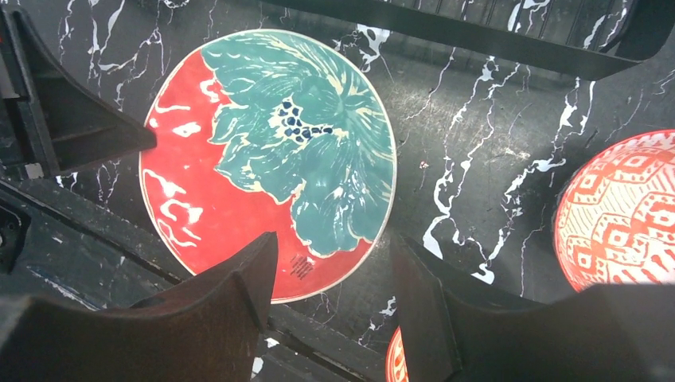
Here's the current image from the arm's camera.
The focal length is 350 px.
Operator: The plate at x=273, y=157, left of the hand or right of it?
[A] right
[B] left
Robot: B
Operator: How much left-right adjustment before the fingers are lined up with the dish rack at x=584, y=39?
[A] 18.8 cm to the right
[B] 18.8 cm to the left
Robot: A
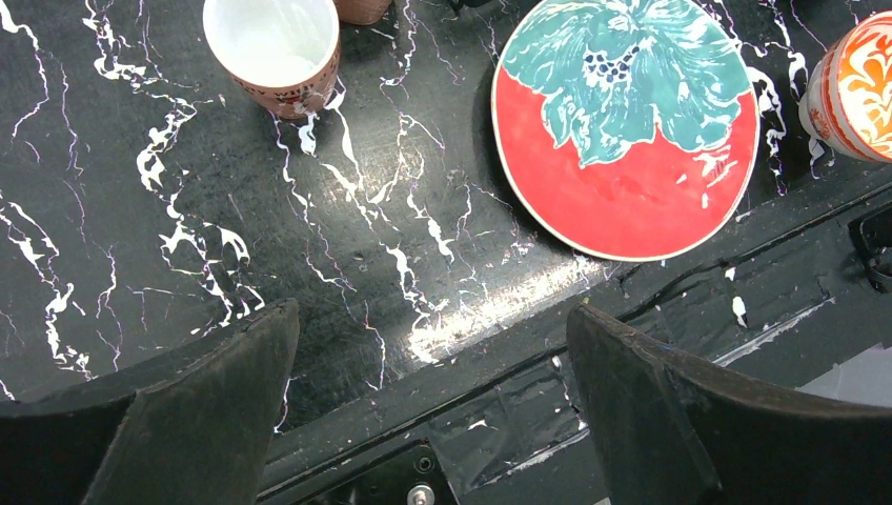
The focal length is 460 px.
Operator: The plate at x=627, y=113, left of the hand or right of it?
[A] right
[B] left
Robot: A
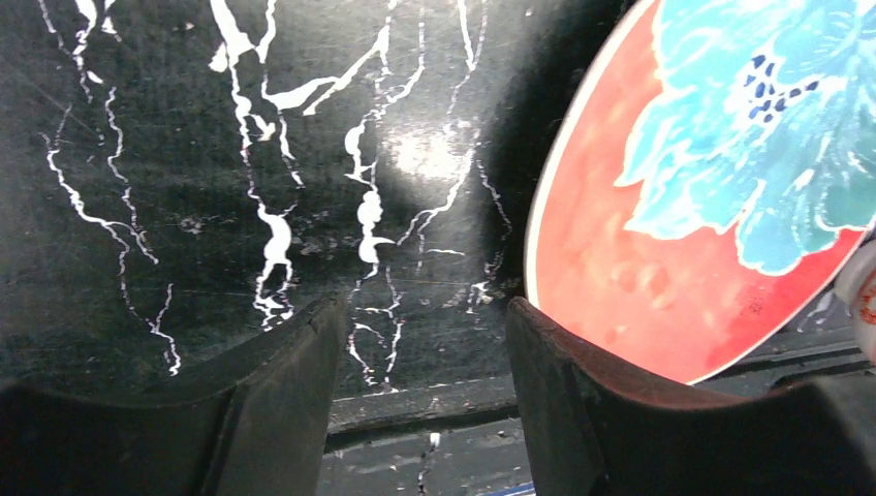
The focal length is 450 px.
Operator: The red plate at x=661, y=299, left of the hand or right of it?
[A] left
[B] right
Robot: B
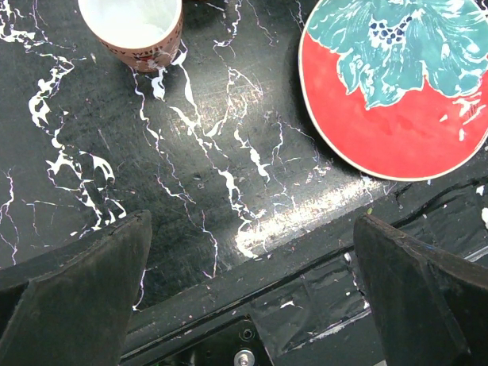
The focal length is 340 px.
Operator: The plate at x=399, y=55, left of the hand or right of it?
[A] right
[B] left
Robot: A
